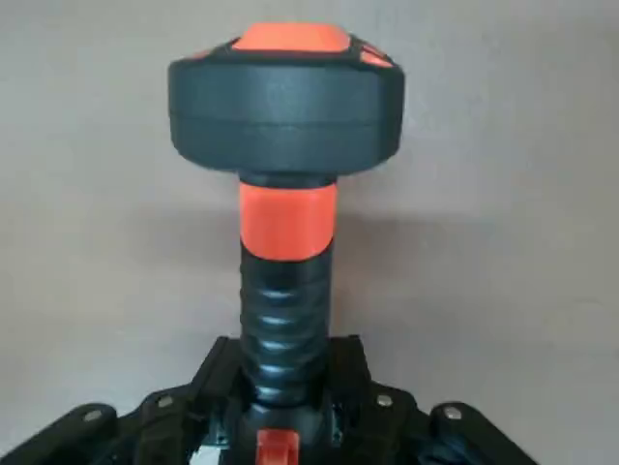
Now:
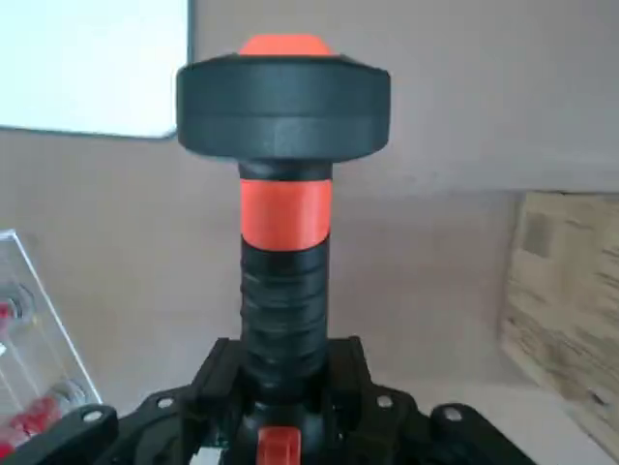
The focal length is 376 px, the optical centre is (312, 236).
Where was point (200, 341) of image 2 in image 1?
[147, 380]
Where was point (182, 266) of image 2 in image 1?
[99, 209]
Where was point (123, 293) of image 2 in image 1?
out of view
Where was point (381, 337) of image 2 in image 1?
[562, 375]
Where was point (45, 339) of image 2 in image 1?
out of view
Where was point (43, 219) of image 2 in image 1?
out of view
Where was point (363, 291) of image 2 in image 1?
[526, 265]
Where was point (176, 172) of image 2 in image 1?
out of view
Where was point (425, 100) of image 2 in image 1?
out of view
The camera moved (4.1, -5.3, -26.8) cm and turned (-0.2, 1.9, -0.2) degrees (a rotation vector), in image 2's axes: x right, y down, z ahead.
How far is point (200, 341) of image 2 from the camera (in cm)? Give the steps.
Match in image 1: (147, 380)
Lens distortion: small
Corrected for the turn = (147, 380) rotated by (0.2, -1.9, 0.2) degrees = (132, 380)
Disparity in x = 132 − 200 = -68 px
Pixels from centre = 132 − 312 = -180 px
Depth = (focal length × move right − pixels from centre × move ahead) ÷ disparity = (376 × 4.1 − (-180) × (-26.8)) ÷ (-68) = (1541.6 − 4824) ÷ (-68) = -3282.4 ÷ (-68) = 48.3 cm
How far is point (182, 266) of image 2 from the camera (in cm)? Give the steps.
Match in image 1: (99, 209)
Lens distortion: small
Corrected for the turn = (99, 209) rotated by (0.2, -1.9, 0.2) degrees = (82, 206)
Disparity in x = 82 − 182 = -100 px
Pixels from centre = 82 − 312 = -230 px
Depth = (focal length × move right − pixels from centre × move ahead) ÷ disparity = (376 × 4.1 − (-230) × (-26.8)) ÷ (-100) = (1541.6 − 6164) ÷ (-100) = -4622.4 ÷ (-100) = 46.2 cm
